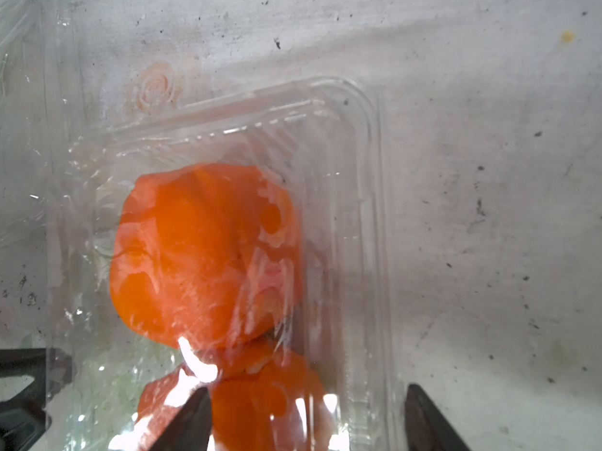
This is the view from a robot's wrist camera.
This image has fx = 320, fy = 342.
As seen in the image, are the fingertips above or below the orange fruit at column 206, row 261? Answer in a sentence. The fingertips appear below the orange fruit at column 206, row 261 in the image.
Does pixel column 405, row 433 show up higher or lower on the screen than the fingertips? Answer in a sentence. Pixel column 405, row 433 is lower in the image.
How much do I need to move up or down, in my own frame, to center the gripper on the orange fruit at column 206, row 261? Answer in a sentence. The gripper's vertical error to the orange fruit at column 206, row 261, expressed in its own frame, is 2.5 cm up.
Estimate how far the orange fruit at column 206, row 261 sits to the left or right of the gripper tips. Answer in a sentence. Measured left/right from the fingertips, the orange fruit at column 206, row 261 sits 3.5 cm left.
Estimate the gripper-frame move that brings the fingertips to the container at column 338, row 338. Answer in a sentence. It's 1.4 cm right, 3.1 cm down and 5.1 cm forward in the gripper's frame.
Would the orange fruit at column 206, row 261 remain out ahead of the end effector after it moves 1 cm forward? yes
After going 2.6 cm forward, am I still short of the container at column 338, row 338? yes
